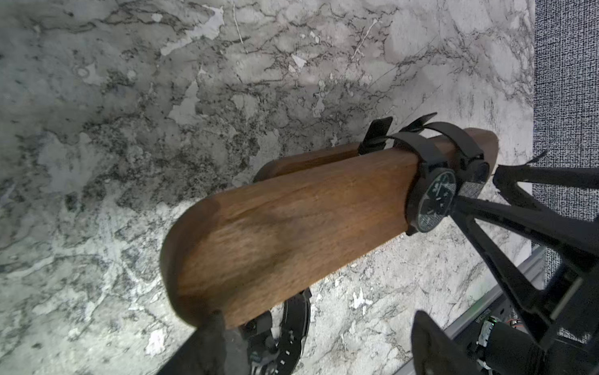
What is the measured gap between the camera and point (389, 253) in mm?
276

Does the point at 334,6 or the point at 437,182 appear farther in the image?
the point at 334,6

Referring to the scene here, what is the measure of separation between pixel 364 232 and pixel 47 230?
15.2 cm

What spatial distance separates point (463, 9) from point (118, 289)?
43.1 centimetres

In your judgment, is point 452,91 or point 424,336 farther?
point 452,91

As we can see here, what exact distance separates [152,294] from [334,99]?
0.179 m

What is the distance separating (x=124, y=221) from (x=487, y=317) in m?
0.475

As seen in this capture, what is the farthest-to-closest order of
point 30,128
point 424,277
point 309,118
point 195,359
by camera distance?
point 424,277 → point 309,118 → point 30,128 → point 195,359

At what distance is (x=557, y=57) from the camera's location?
490 mm

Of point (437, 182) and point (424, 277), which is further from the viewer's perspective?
point (424, 277)

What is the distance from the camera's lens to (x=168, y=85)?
0.508ft

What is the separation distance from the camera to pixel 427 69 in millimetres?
285

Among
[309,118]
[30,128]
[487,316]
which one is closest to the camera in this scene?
[30,128]

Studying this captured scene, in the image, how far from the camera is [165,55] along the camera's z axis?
15.2 cm

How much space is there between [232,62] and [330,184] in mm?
109

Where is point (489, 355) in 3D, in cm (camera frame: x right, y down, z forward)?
(26.8, 22.0, 37.8)

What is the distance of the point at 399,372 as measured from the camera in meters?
0.304

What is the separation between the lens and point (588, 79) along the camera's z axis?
461 mm

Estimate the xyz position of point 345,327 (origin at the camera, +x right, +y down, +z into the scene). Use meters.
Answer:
(0.043, 0.118, 0.250)

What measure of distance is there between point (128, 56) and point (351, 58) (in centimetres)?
16.3

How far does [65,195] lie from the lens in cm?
13.7

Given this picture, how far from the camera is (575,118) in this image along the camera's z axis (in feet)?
1.595

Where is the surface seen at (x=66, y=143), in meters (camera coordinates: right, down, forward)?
(-0.112, -0.020, 0.135)
